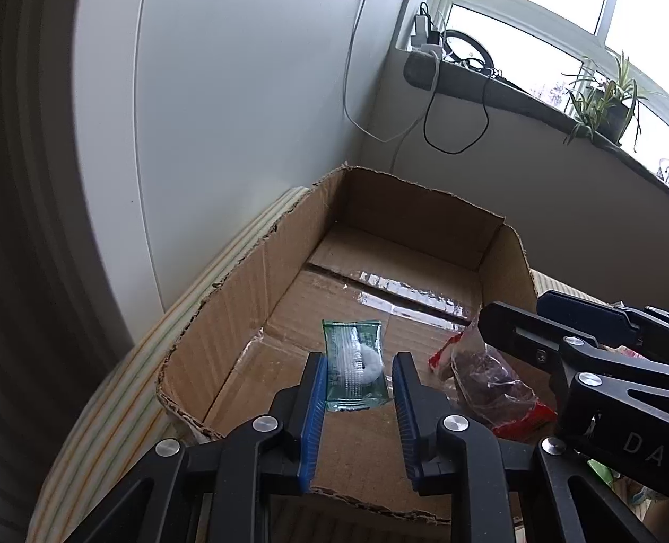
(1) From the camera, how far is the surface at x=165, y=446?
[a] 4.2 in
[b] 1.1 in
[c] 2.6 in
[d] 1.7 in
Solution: c
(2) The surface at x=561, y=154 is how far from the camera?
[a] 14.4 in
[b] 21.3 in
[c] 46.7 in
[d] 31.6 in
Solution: b
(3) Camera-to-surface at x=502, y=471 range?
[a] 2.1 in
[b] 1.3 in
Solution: a
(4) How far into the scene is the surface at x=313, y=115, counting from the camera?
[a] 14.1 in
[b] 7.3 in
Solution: a
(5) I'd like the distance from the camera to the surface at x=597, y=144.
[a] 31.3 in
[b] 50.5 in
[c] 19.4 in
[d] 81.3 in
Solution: c
